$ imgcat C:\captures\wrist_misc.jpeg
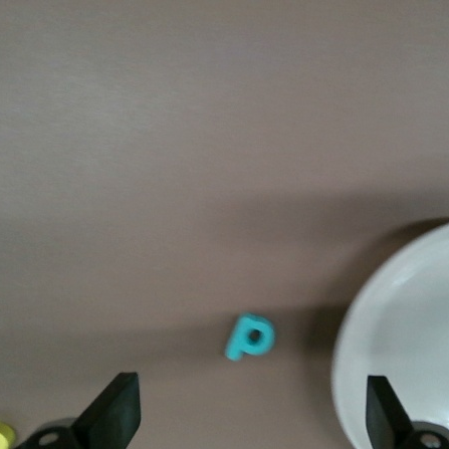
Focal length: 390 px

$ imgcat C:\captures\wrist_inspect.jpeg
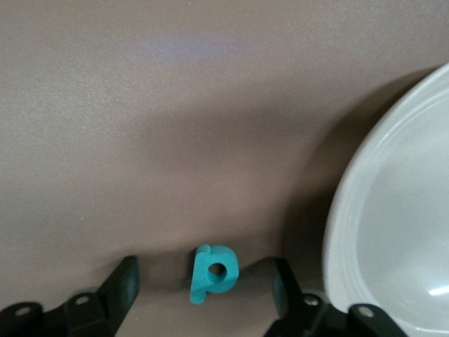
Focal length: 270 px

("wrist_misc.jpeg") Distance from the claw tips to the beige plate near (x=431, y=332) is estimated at 14.6 cm.
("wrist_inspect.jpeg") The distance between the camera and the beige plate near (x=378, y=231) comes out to 14.5 cm.
